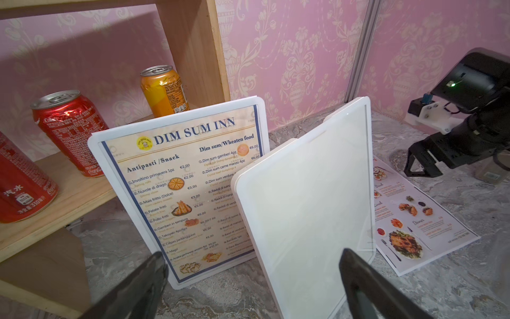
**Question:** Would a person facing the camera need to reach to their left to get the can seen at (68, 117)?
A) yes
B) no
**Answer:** B) no

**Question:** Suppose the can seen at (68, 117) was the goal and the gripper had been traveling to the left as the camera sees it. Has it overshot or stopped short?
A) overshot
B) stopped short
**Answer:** B) stopped short

